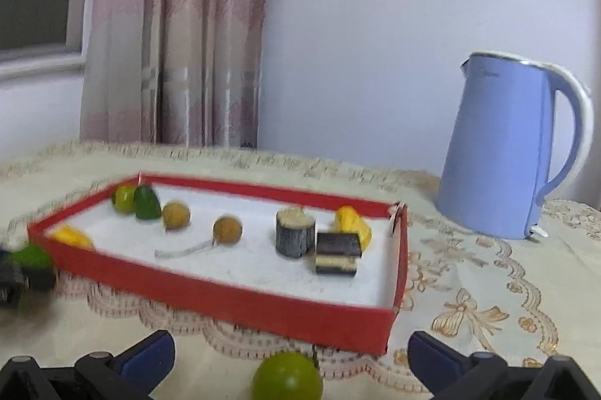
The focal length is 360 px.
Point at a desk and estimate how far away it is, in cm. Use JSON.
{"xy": [543, 327], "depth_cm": 23.9}
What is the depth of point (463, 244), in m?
0.376
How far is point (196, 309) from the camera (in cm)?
23.1
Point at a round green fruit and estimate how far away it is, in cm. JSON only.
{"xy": [287, 387], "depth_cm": 15.8}
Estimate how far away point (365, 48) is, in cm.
110.3
